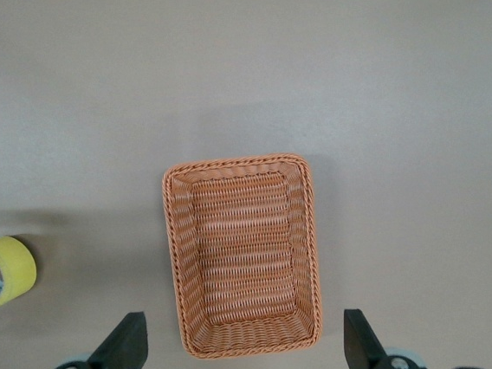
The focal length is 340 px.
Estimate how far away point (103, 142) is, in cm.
59.5
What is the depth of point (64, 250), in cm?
61.5
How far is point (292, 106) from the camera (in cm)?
59.7
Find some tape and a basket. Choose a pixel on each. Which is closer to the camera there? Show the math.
Tape: pixel (10, 272), depth: about 54.6 cm
Basket: pixel (242, 255), depth: about 61.9 cm
Depths: 54.6 < 61.9
Answer: tape
